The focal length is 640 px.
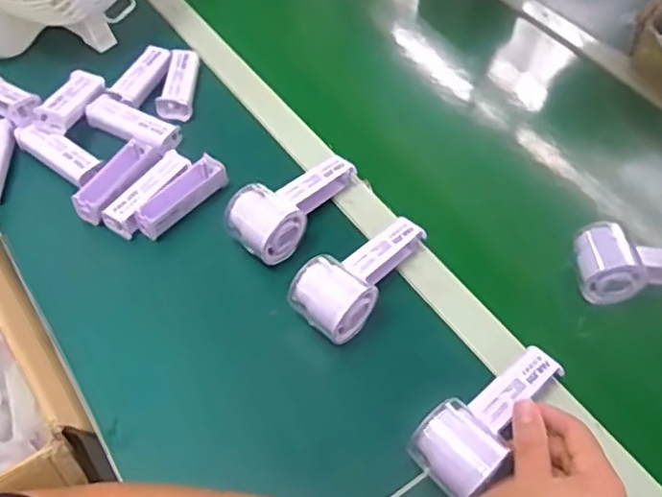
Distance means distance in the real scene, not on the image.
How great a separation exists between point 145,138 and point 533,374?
45.1cm

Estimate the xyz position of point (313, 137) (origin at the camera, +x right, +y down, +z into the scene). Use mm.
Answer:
(-22, -136, 780)

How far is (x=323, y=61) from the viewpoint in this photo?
3.771 feet

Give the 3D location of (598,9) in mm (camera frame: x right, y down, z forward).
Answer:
(431, -386, 1025)

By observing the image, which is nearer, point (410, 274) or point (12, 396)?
point (410, 274)

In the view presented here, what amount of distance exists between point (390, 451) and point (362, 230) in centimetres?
24.2

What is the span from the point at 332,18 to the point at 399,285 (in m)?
0.68

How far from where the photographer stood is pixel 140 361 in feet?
1.95

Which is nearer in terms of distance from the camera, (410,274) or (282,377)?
(282,377)

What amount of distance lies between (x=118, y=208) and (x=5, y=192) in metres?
0.15

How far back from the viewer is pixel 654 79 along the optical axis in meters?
0.81

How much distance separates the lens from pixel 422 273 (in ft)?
2.00

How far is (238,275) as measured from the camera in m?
0.60

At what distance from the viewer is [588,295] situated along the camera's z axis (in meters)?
0.59

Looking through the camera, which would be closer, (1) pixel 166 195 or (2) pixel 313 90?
(1) pixel 166 195

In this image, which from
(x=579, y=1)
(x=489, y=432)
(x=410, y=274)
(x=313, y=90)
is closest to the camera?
(x=489, y=432)

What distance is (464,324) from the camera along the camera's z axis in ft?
1.88

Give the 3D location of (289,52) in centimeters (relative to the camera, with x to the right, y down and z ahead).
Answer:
(-7.7, -36.0, 116.6)

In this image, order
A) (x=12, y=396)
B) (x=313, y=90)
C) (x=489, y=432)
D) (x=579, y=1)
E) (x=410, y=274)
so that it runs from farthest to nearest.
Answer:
(x=313, y=90) → (x=579, y=1) → (x=12, y=396) → (x=410, y=274) → (x=489, y=432)

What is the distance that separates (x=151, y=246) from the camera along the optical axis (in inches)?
24.96

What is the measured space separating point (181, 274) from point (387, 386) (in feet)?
0.75

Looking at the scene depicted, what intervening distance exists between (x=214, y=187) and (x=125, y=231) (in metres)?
0.10

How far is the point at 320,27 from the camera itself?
3.705 feet
